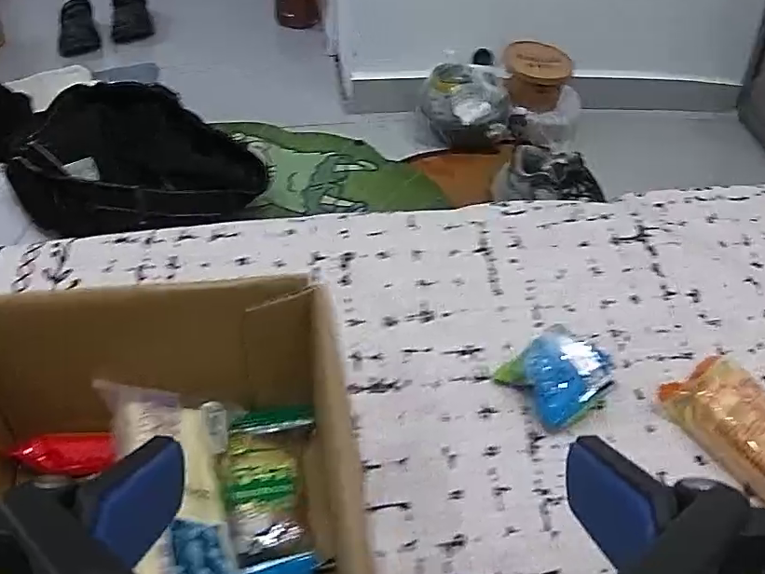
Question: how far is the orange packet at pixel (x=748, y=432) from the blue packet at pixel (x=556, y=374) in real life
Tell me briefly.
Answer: Just about 98 mm.

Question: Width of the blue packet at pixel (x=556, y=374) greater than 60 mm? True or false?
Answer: false

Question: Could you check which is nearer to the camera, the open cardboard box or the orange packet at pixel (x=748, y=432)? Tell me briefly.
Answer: It's the open cardboard box.

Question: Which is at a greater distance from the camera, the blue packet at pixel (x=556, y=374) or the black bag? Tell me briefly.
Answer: That would be the black bag.

